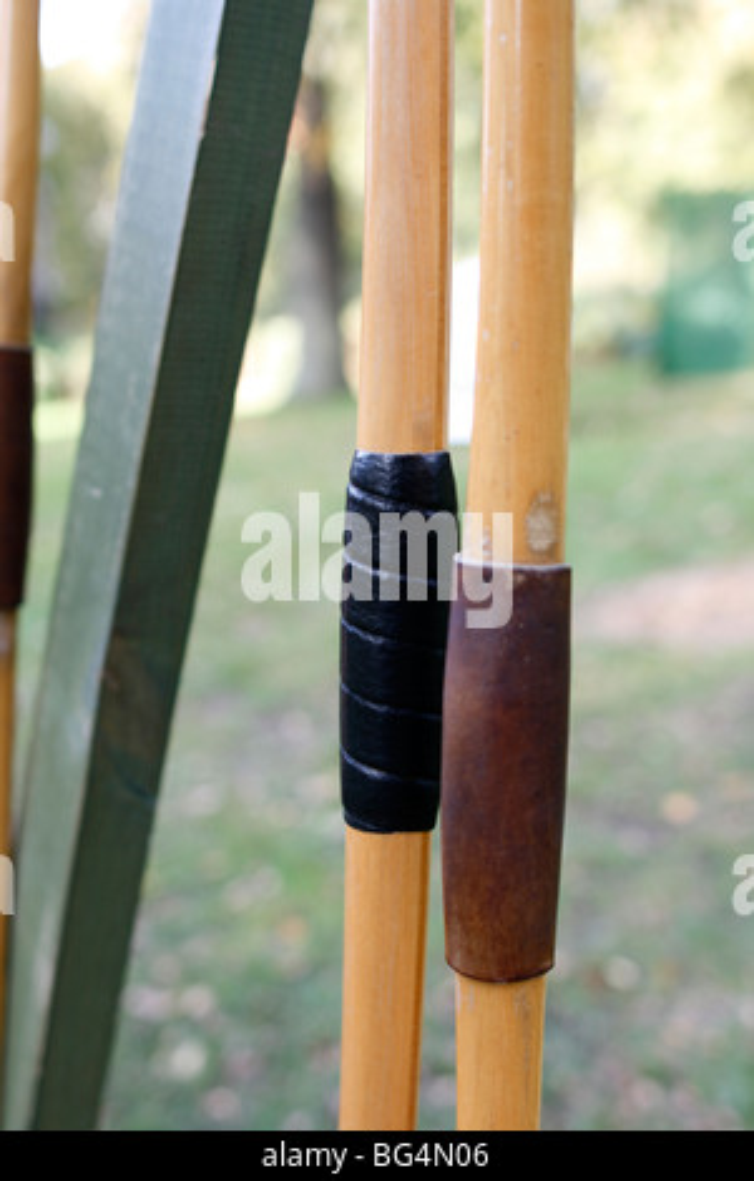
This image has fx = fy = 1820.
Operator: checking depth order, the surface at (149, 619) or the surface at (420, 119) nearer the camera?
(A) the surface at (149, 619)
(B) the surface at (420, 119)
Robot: B
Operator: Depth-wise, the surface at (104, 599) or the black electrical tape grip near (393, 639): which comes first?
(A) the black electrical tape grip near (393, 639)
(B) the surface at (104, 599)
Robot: A
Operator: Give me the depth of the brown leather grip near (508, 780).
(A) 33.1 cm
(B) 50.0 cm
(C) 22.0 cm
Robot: B
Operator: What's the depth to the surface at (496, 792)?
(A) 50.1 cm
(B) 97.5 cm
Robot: A
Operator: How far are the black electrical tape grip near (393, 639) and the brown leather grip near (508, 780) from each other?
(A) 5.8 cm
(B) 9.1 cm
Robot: A
